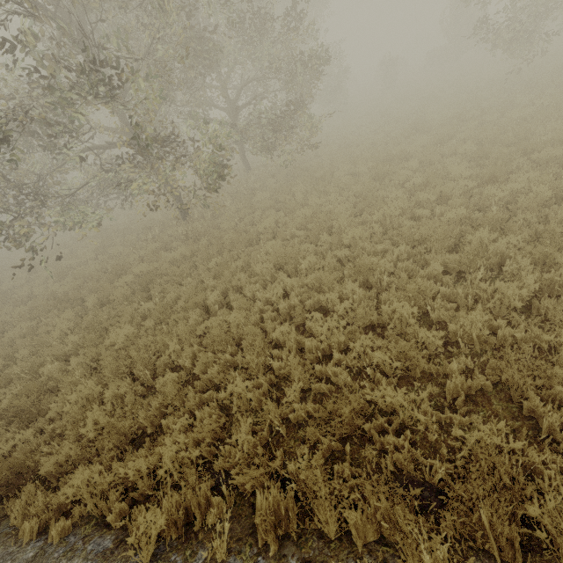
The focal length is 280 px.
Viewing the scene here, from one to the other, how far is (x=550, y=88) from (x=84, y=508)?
19643 millimetres

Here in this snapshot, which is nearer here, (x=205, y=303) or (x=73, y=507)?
(x=73, y=507)

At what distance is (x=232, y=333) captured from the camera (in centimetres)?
594

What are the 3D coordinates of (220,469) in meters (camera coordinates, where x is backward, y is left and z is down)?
(-4.04, 0.88, 2.69)

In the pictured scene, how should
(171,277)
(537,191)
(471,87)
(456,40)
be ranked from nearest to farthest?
(537,191) < (171,277) < (471,87) < (456,40)

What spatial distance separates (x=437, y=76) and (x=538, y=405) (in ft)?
99.8

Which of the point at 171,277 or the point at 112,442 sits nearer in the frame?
the point at 112,442

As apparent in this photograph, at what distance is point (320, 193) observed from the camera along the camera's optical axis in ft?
36.2

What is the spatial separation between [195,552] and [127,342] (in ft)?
15.7

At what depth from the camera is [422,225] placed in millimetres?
7031

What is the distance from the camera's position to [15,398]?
5.98m

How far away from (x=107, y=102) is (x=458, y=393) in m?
9.46

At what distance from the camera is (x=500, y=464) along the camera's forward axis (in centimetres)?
279

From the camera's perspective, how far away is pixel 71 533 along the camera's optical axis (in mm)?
3844

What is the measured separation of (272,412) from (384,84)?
33738 mm

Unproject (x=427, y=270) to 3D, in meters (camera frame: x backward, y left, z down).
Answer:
(-5.63, -2.91, -0.22)

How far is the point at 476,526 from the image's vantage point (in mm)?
2709

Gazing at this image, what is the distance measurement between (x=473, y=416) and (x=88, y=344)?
323 inches

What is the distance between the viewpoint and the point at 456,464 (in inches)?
120

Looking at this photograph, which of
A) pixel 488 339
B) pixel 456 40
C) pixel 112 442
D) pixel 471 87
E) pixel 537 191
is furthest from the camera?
pixel 456 40
